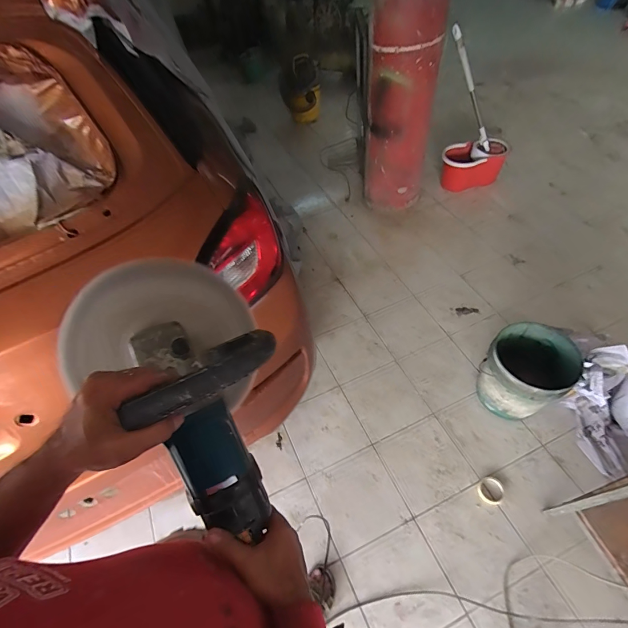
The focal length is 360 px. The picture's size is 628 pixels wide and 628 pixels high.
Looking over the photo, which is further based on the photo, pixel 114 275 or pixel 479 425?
pixel 479 425

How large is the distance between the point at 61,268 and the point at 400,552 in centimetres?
133.1

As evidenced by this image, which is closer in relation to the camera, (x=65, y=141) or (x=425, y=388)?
(x=65, y=141)

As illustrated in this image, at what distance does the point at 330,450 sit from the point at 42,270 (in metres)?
1.19

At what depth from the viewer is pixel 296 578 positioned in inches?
15.21

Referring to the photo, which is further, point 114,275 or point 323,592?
point 323,592

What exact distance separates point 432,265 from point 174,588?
2.09 metres

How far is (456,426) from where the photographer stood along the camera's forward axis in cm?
156.2

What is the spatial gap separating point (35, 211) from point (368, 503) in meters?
1.35

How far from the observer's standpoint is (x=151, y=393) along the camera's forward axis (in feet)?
1.09

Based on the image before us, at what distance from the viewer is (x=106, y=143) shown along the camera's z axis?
2.272 ft

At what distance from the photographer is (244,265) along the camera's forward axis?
32.40 inches

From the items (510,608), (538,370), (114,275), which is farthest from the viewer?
(538,370)

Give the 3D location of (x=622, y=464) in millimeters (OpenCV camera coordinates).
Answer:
(1226, 603, 1386)

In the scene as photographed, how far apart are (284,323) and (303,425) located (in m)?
0.76

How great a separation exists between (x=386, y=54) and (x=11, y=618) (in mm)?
2329

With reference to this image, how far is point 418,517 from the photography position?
1290 mm

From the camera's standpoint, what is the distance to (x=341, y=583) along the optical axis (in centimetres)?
117.7

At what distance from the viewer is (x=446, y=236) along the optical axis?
90.32 inches

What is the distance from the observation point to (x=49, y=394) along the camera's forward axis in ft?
2.23

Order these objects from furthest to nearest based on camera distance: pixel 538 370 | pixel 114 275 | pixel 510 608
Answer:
pixel 538 370 > pixel 510 608 > pixel 114 275

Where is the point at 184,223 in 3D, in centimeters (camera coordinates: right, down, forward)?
(-26.1, -18.0, 72.7)

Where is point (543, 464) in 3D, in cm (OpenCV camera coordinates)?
(92.6, 61.0, 140.8)
